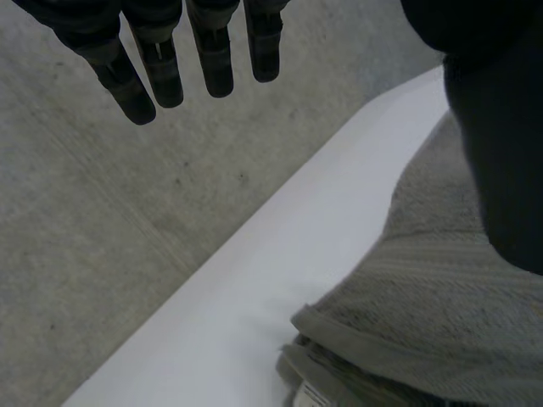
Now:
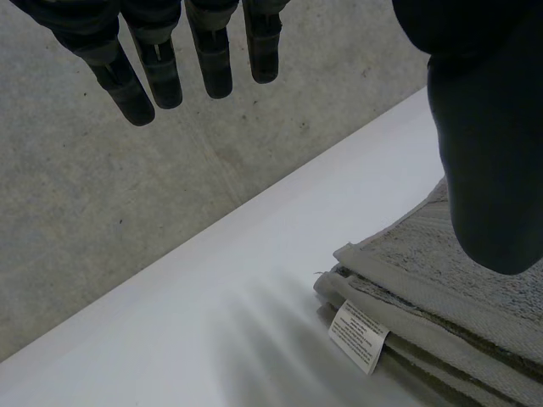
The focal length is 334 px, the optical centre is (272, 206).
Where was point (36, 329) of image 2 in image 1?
out of view
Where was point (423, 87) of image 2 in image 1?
[351, 117]
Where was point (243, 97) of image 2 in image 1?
[172, 162]
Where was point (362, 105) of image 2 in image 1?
[297, 146]
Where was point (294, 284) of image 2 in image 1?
[256, 375]
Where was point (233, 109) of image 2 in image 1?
[164, 175]
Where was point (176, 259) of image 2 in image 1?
[126, 358]
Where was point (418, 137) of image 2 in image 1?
[357, 169]
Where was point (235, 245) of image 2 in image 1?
[188, 328]
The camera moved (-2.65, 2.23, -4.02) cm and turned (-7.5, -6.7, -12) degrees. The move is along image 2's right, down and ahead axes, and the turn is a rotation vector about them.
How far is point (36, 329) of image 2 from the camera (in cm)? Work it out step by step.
Same point in image 1: out of view, so can't triangulate
Depth ≈ 58.0 cm
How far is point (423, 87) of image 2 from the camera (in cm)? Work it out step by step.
Same point in image 1: (351, 117)
Lens distortion: small
With the camera's turn undone = (351, 117) rotated by (7.5, 6.7, 12) degrees = (421, 88)
Parallax in x = 421 − 423 = -2 px, too small to triangulate
Depth ≈ 83.6 cm
